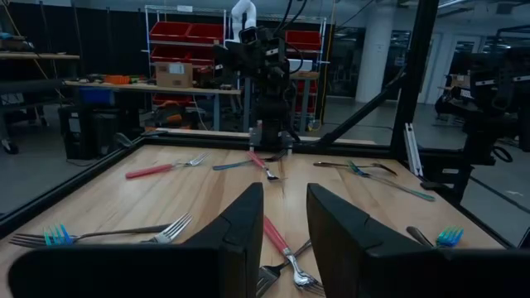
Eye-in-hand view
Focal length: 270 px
<question>If the image is turned a quarter turn clockwise, does the blue fork near x=58, y=238 end up higher or lower than the red-handled fork near x=306, y=282?</question>
<answer>higher</answer>
<question>If a cursor moved straight across the picture from right to left, would it pass the red-handled fork near x=306, y=282 before the blue fork near x=58, y=238?</question>
<answer>yes</answer>
